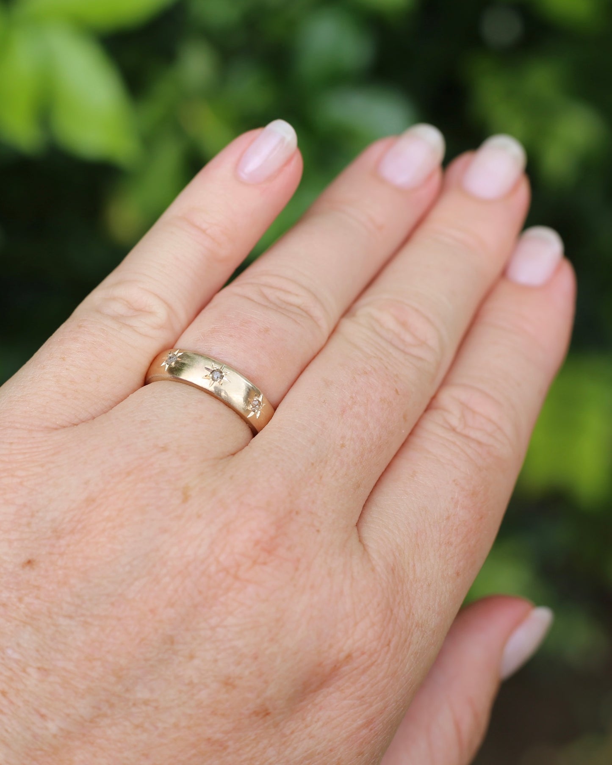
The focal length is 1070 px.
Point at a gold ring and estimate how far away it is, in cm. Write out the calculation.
Position in the image: (213, 383)
Edges: (158, 356), (273, 412)
Span in pixels = √((273 - 158)² + (412 - 356)²) = 128 px
Physical span ≈ 2.0 cm
Distance from the camera = focal length · physical span / span in pixels = 1070 · 2.0 / 128 = 16.7 cm
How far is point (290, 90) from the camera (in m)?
0.22
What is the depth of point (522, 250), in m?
0.21
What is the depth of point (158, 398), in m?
0.17
